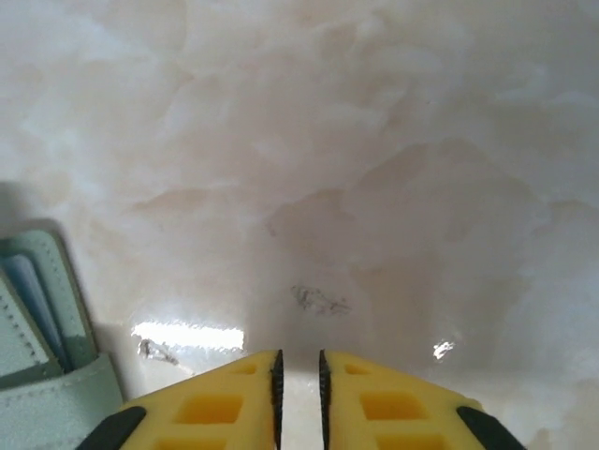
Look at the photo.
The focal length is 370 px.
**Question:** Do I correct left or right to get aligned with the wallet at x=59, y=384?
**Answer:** Left

